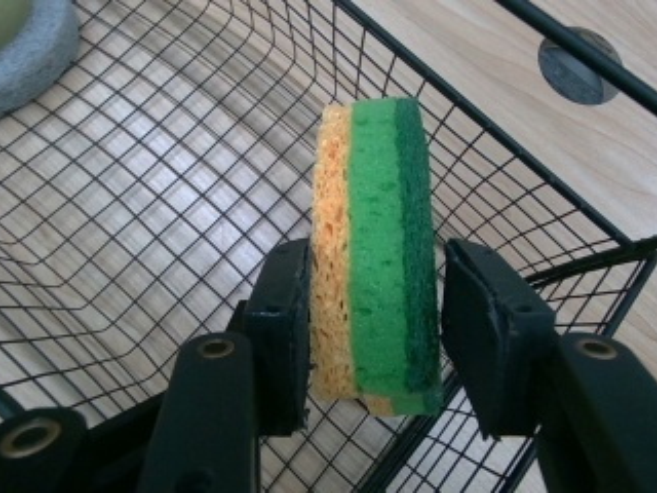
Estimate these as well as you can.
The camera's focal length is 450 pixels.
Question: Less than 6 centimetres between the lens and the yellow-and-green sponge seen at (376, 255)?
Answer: no

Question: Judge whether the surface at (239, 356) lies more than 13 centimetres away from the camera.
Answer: no

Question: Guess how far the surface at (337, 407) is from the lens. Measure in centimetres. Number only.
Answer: 18.3

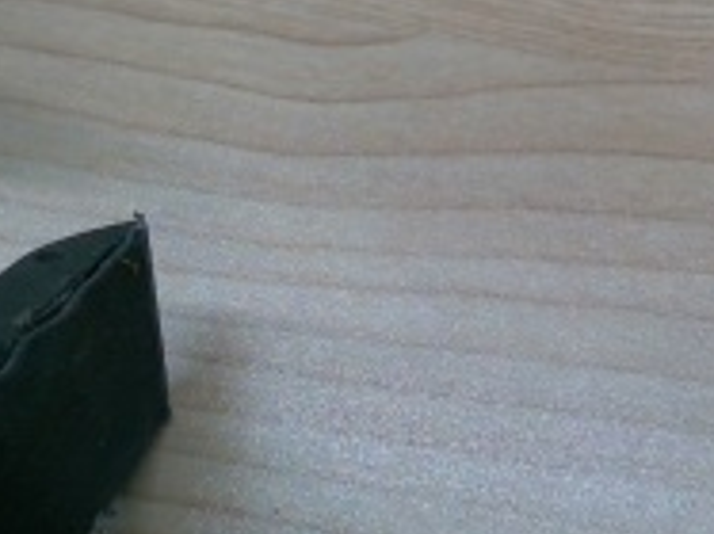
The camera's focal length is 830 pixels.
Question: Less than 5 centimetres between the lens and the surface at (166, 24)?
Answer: no

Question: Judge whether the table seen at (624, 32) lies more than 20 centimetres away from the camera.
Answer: no

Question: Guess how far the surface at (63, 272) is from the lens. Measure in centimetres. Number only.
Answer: 7.6

